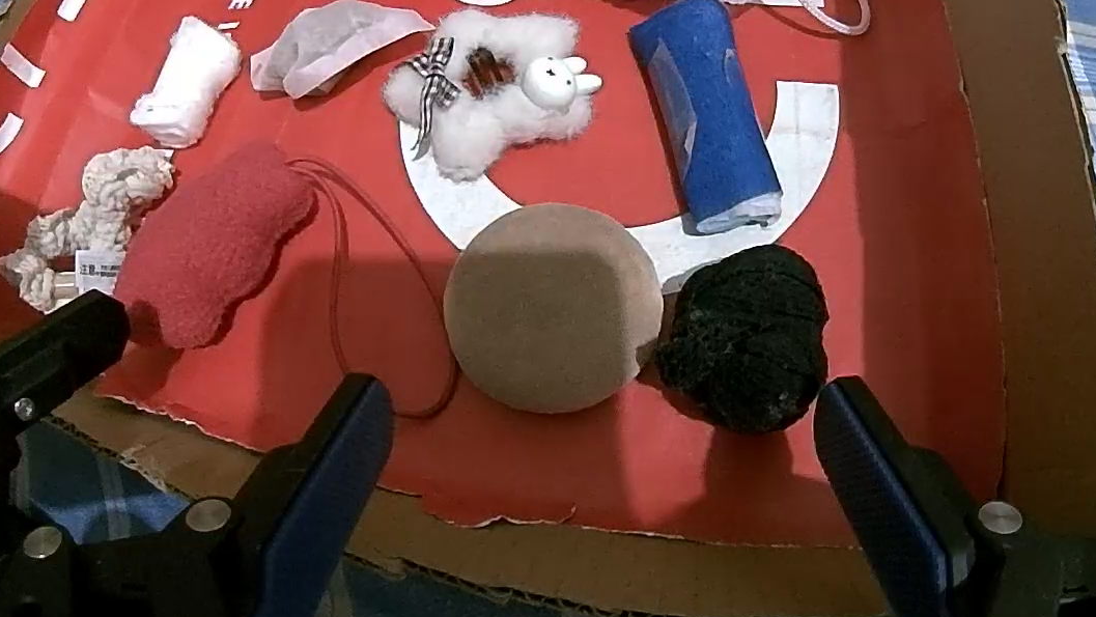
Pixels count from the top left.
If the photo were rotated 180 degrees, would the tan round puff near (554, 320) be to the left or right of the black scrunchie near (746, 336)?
right

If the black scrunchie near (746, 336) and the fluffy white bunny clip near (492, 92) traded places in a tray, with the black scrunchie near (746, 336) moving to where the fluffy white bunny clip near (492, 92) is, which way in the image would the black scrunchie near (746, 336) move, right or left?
left

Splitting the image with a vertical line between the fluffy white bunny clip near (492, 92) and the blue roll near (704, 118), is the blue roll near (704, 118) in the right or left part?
right

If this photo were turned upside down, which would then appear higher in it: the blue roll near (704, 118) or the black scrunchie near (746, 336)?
the black scrunchie

